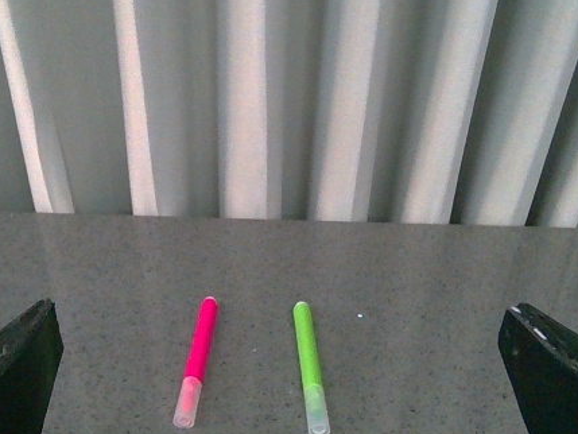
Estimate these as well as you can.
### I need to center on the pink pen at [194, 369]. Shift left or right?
Left.

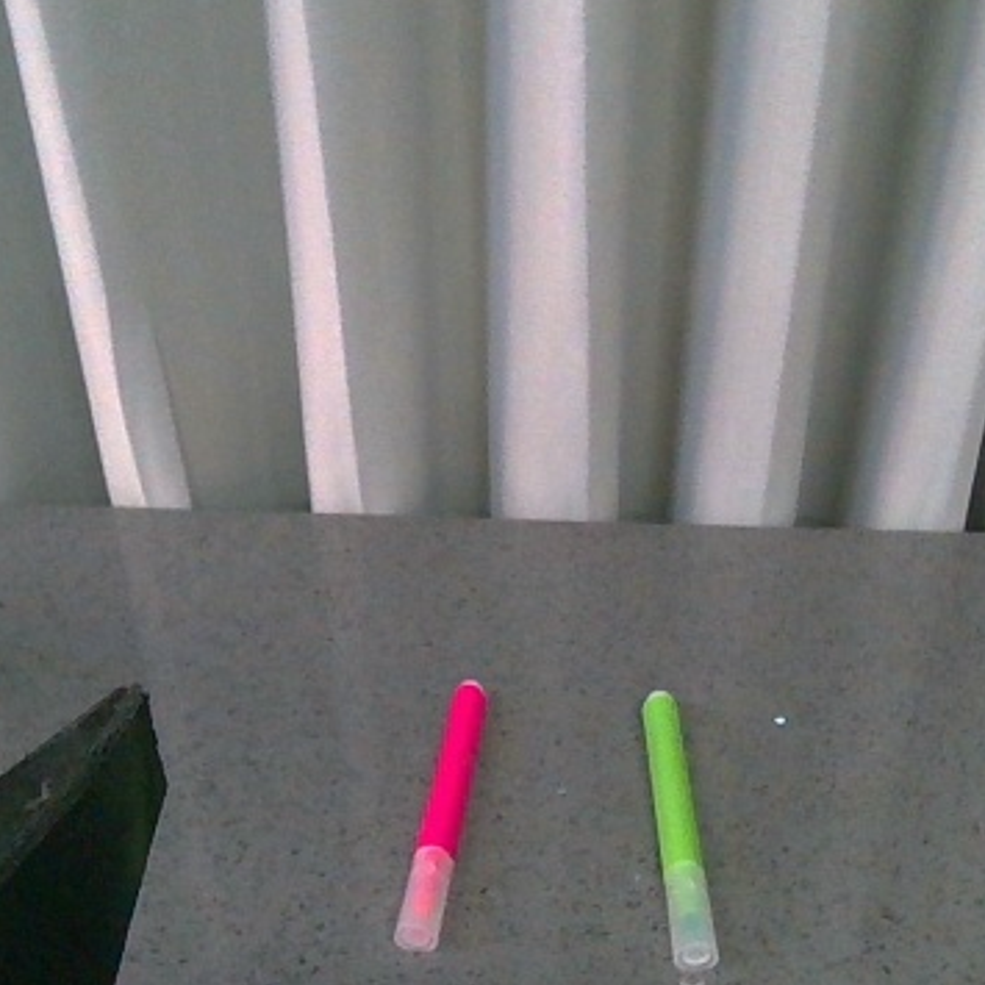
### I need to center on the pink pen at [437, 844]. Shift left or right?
Left.

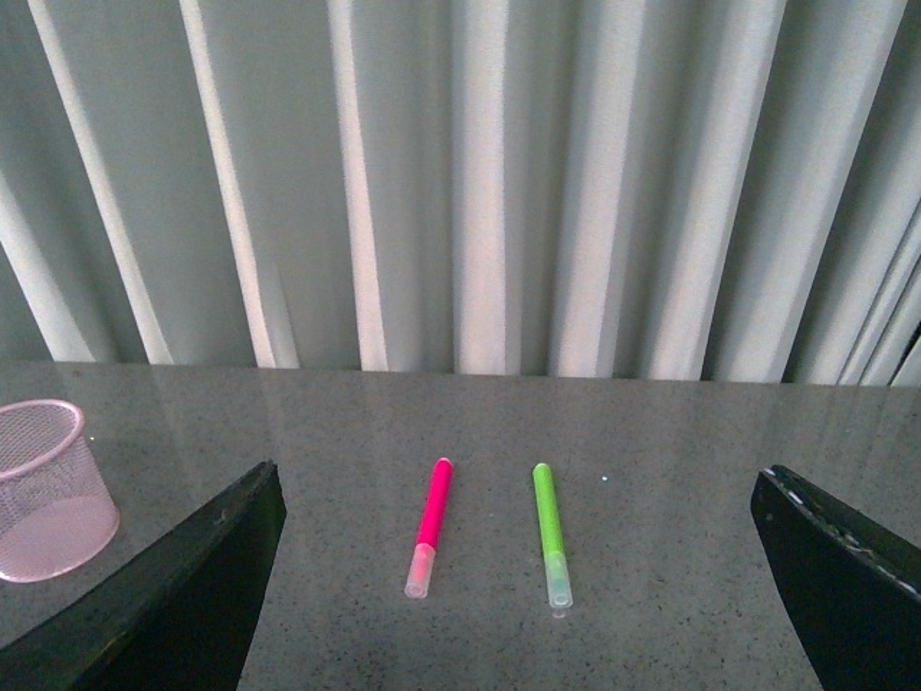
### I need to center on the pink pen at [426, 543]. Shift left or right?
Left.

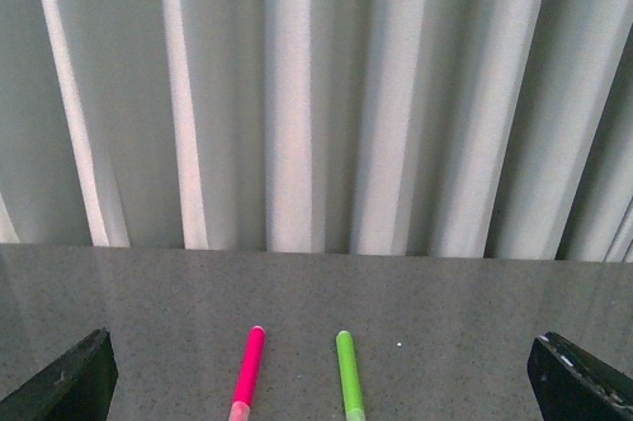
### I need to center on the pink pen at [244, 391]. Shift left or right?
Left.

